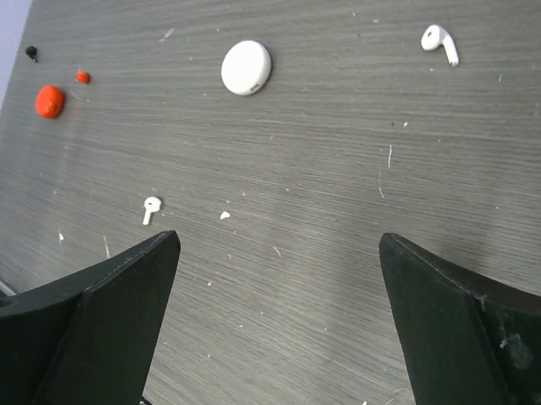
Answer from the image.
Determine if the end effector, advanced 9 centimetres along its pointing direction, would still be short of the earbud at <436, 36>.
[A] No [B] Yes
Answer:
[B] Yes
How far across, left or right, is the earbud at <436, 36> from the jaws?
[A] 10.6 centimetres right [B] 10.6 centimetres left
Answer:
[A] 10.6 centimetres right
